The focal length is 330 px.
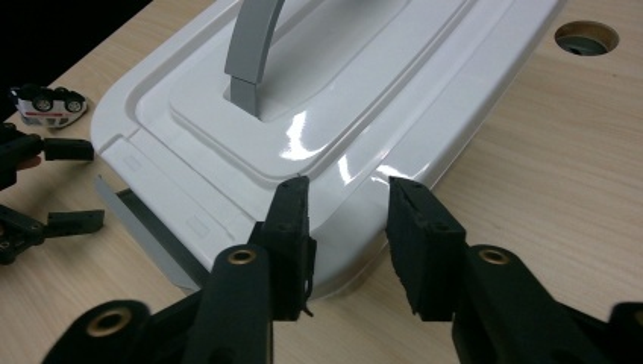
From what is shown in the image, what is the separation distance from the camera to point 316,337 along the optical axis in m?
0.22

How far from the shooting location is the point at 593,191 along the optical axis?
233 millimetres

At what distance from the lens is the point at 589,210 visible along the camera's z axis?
227 millimetres

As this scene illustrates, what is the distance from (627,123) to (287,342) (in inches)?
11.97

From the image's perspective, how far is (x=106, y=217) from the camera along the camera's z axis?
30.7 centimetres

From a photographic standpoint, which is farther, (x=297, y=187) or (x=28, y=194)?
(x=28, y=194)

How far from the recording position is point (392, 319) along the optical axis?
21.7cm

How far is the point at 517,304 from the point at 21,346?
0.35 metres

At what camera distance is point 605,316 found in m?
0.20

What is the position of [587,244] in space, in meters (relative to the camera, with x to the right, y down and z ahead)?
(0.177, 0.041, 0.216)

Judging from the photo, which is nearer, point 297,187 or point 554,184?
point 297,187

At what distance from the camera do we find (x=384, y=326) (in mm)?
216

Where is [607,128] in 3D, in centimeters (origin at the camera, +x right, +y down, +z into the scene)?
(22.5, -4.3, 25.5)

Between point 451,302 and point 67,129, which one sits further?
point 67,129

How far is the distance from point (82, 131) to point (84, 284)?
7.60 inches

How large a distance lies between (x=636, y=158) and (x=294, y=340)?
0.913 feet

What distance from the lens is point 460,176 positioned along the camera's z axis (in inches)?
10.10

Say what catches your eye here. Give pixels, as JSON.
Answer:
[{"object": "white lid", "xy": [334, 97]}]
